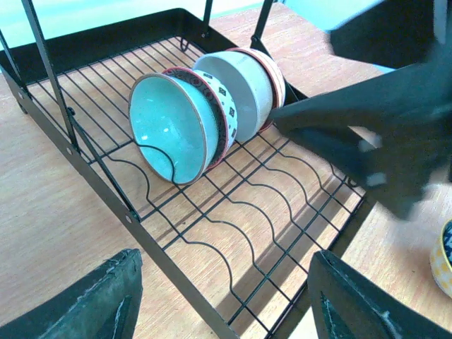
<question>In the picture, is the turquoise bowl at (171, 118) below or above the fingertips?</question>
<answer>In the picture, the turquoise bowl at (171, 118) is above the fingertips.</answer>
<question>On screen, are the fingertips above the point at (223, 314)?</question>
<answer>Yes.</answer>
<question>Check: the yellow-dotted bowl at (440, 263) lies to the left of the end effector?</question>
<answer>No</answer>
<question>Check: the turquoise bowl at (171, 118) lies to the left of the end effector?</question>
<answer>Yes</answer>
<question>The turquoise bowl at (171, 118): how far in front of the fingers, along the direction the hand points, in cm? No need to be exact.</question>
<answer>Around 25 cm to go.</answer>
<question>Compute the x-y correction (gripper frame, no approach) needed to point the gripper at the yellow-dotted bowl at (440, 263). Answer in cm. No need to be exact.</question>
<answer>The gripper should go 24 cm to the right and 16 cm down.</answer>
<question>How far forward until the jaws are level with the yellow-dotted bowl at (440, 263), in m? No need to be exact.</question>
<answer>0.16 m more.</answer>
